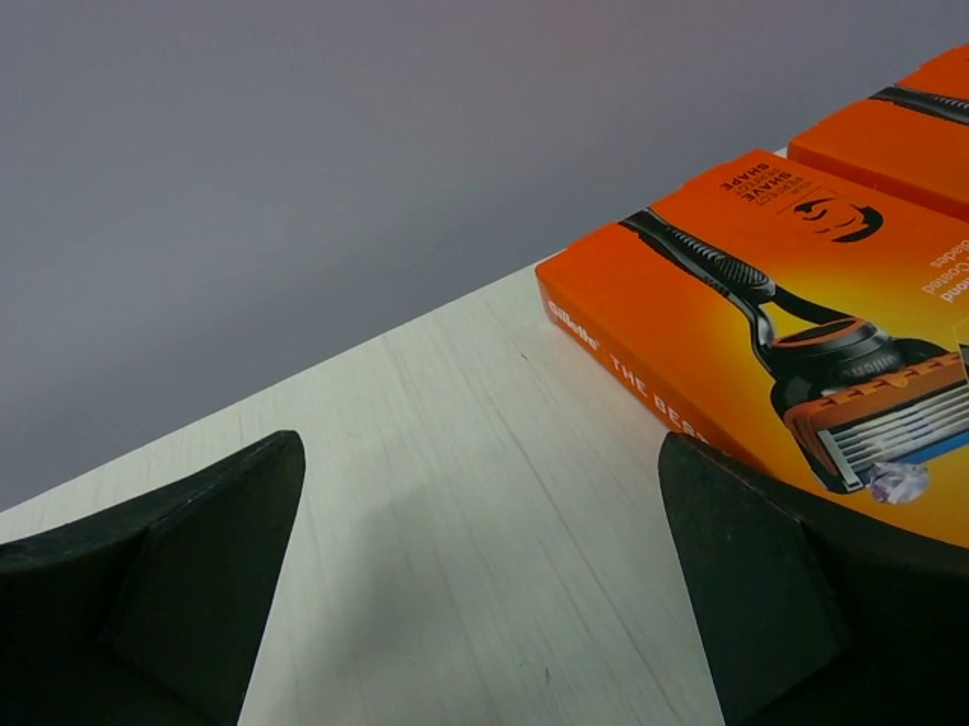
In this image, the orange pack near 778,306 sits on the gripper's right.
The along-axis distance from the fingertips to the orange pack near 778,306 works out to 3.2 cm.
